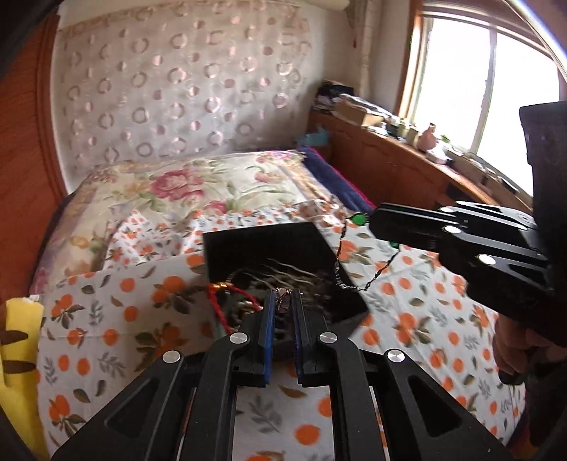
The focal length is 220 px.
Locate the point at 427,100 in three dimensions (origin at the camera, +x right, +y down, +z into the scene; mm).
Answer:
(1260, -1230, 1290)

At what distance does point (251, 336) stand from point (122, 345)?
0.18 m

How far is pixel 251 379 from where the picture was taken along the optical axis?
66mm

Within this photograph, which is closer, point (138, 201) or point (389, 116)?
point (138, 201)

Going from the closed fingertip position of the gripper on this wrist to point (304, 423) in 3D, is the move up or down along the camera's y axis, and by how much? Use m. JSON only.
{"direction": "down", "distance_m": 0.119}

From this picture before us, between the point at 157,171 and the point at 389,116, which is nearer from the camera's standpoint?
the point at 157,171

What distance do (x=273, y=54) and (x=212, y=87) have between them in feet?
2.03

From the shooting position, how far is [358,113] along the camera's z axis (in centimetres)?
144.8

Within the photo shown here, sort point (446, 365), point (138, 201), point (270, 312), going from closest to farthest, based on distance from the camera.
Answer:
point (270, 312)
point (446, 365)
point (138, 201)

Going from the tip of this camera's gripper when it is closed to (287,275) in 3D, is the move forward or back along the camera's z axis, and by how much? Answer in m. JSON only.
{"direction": "forward", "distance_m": 0.102}

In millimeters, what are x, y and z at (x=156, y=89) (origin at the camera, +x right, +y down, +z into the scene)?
(-1026, -1231, 1217)

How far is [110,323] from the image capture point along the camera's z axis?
6.72 inches

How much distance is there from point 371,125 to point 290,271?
1.71 meters

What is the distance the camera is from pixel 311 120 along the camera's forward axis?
1949mm

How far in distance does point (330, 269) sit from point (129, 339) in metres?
0.23

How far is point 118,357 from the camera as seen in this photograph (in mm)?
147

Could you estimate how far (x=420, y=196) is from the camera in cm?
117.4

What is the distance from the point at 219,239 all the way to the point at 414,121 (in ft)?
6.86

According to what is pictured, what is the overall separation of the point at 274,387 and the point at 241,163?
1.15 m

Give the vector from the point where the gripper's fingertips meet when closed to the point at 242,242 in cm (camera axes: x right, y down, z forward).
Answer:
(-4.3, -3.3, 10.1)

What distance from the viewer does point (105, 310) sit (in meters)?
0.18

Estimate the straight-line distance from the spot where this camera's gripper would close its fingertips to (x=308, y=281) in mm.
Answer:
100

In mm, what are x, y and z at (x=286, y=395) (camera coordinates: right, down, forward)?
(3, 134, 156)

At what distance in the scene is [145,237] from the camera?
0.62 metres

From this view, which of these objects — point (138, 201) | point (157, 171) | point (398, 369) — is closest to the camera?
point (398, 369)

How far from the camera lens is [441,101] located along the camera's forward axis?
1178 mm

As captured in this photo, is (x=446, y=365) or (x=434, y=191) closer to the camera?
(x=446, y=365)
